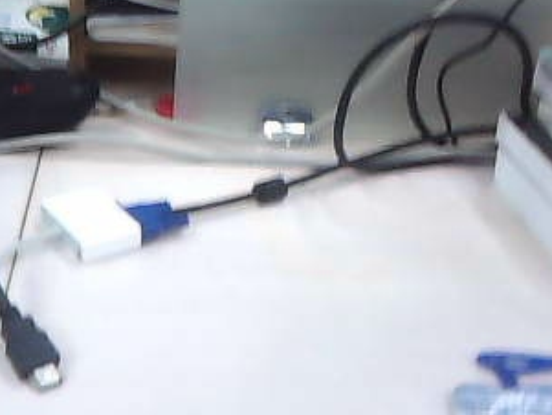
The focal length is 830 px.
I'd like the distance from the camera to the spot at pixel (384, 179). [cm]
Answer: About 60.5 centimeters from the camera.
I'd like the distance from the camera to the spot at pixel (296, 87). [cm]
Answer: About 63.8 centimeters from the camera.
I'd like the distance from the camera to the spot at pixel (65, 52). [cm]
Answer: About 64.2 centimeters from the camera.
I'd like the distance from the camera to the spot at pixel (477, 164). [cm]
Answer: About 64.2 centimeters from the camera.
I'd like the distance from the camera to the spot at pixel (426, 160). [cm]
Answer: About 63.2 centimeters from the camera.
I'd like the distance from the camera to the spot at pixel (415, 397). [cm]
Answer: About 39.4 centimeters from the camera.
